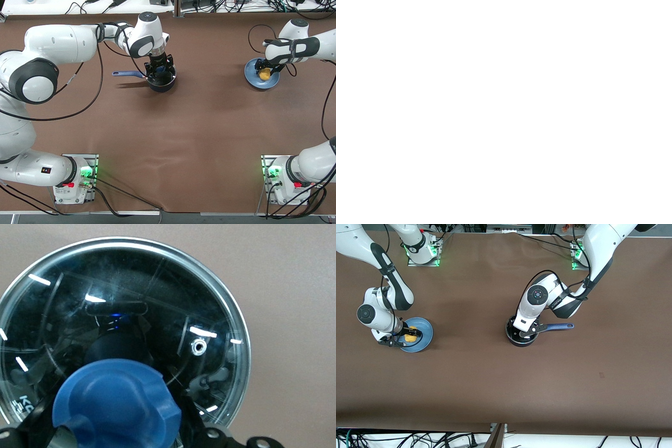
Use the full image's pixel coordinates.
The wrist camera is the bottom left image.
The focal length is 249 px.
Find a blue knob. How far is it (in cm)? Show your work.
Pixel: (116, 409)
Edge pixels: (52, 409), (180, 409)
Size in pixels = 180 - 52 = 128 px
True size ≈ 6.0 cm
Distance from the camera = focal length · true size / size in pixels = 249 · 6.0 / 128 = 11.7 cm
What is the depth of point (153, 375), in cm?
11.7
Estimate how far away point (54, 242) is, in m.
0.22
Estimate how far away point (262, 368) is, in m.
0.26
